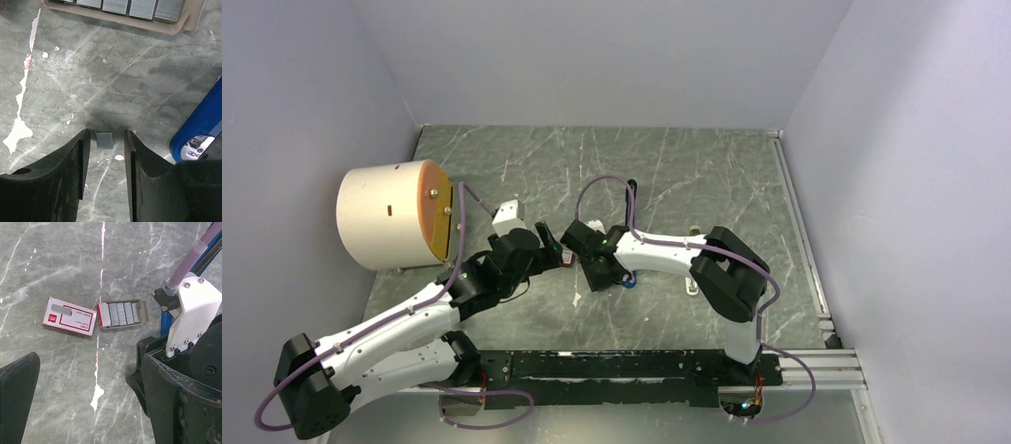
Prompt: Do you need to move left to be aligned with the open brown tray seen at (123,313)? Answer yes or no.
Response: no

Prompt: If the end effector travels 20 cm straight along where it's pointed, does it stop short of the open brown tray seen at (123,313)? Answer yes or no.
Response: no

